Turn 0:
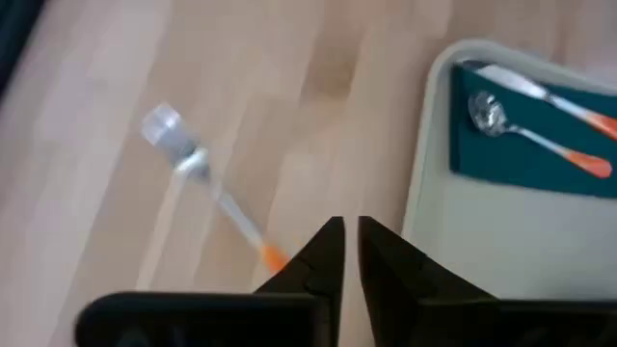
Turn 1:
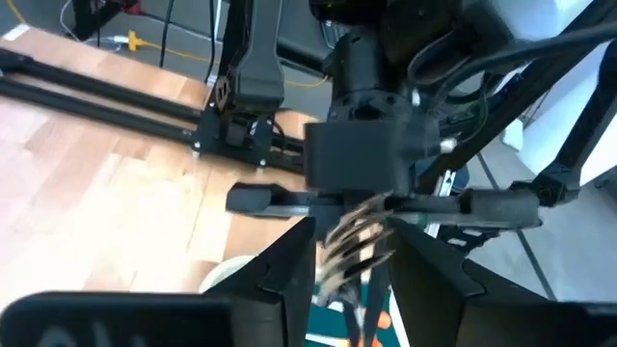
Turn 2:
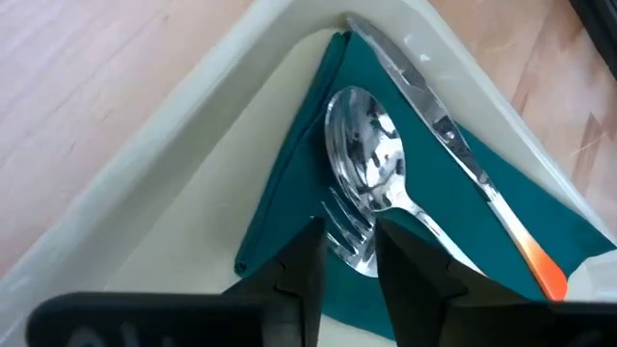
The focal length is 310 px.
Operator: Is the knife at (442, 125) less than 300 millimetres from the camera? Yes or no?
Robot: yes
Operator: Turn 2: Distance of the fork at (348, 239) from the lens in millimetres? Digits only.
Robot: 143
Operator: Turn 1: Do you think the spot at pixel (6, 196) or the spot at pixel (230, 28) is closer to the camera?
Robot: spot at pixel (6, 196)
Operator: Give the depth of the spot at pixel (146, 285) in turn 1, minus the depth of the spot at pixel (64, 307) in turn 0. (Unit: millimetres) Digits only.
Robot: 109
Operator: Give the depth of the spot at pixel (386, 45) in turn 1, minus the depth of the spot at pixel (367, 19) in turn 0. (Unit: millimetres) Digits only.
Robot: -156
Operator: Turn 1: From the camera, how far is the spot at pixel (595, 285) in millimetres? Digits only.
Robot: 1984
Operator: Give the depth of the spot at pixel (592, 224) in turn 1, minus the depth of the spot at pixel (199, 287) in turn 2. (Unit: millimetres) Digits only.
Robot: 2368
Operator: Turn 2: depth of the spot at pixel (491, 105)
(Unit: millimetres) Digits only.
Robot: 192
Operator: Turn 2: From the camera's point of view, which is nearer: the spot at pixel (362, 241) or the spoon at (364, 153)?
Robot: spot at pixel (362, 241)
